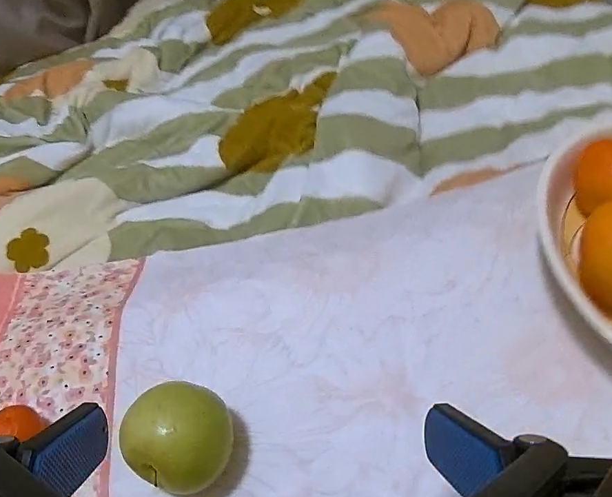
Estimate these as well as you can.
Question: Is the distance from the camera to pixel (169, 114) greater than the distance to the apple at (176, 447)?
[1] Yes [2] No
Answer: 1

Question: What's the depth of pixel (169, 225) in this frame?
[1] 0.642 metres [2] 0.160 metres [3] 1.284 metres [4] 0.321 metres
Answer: 1

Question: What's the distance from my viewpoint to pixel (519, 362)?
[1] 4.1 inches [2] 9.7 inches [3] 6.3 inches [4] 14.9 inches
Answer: 2

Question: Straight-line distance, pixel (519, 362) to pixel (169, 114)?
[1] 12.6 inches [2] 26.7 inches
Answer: 2

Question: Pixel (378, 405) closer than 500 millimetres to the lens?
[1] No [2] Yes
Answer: 2

